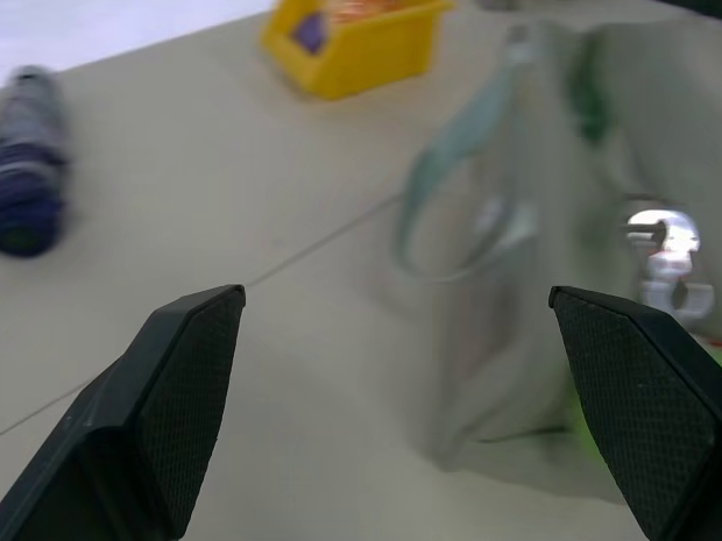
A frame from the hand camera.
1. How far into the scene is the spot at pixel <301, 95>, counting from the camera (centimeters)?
~46 centimeters.
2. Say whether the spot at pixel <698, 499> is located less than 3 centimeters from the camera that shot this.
No.
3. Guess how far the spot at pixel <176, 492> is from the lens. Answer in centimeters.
~7 centimeters.
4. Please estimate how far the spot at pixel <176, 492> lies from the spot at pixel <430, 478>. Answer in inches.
~7 inches.
